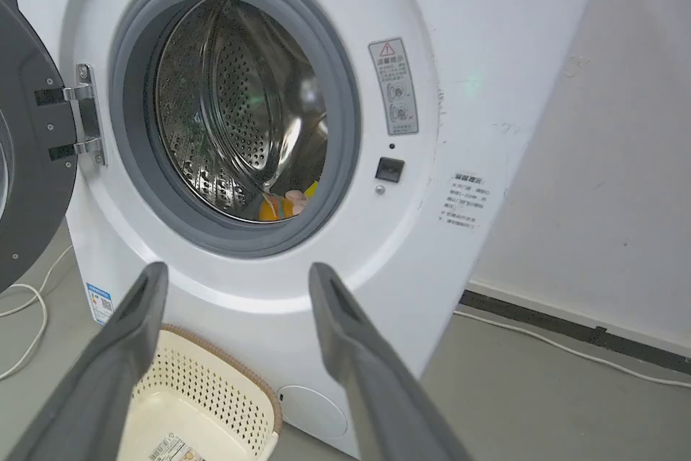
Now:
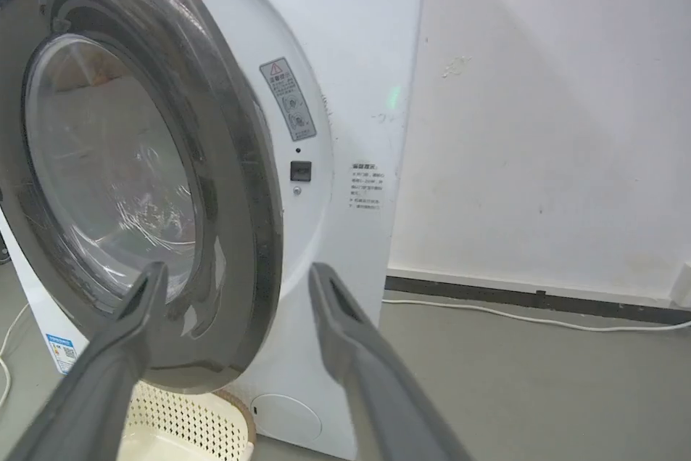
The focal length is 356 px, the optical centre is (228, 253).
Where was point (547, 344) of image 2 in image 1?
[595, 384]
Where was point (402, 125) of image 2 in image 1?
[527, 140]
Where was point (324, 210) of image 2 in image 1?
[406, 217]
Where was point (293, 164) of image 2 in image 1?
[382, 160]
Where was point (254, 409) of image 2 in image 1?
[280, 396]
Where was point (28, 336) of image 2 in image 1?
[68, 278]
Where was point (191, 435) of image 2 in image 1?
[213, 407]
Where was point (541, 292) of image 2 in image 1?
[601, 328]
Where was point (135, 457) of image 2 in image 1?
[157, 417]
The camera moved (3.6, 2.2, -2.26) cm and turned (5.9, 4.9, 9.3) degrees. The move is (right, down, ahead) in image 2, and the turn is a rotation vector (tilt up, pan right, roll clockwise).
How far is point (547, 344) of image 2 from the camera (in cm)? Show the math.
Match in image 1: (595, 384)
Lens distortion: too large to triangulate
Depth by eye: about 74.7 cm
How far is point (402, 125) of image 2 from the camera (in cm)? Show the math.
Match in image 1: (527, 140)
Lens distortion: too large to triangulate
Depth by eye: about 31.4 cm
